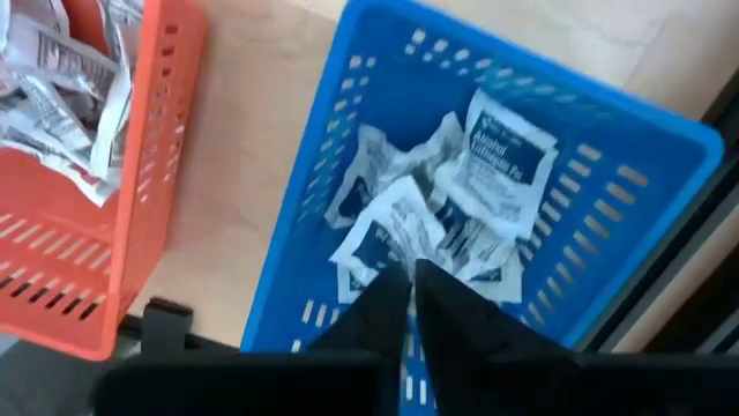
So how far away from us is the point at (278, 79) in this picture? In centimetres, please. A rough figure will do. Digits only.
16
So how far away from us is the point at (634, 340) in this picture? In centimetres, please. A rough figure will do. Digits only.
19
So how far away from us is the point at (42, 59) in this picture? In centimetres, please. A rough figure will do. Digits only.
13
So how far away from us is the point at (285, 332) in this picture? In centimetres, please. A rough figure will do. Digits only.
17
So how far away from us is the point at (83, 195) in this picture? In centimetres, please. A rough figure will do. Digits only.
18
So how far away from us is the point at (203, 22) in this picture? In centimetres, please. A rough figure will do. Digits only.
15
